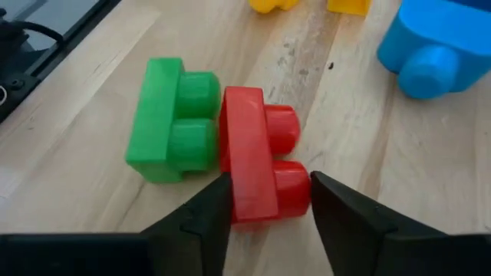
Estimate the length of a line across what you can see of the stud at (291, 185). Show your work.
Physical size ≈ 2.4 cm
Endpoints: (290, 161), (294, 216)
Size in the image = √((294 − 290)² + (216 − 161)²) = 55 px
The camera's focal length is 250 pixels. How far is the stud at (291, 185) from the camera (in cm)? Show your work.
Depth = focal length × physical size / size in the image = 250 × 2.4 / 55 = 10.9 cm
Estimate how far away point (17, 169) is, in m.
0.142
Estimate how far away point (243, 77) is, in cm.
16.5
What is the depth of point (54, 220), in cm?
12.7
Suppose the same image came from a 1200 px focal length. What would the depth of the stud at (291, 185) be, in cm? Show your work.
Depth = focal length × physical size / size in the image = 1200 × 2.4 / 55 = 52.4 cm
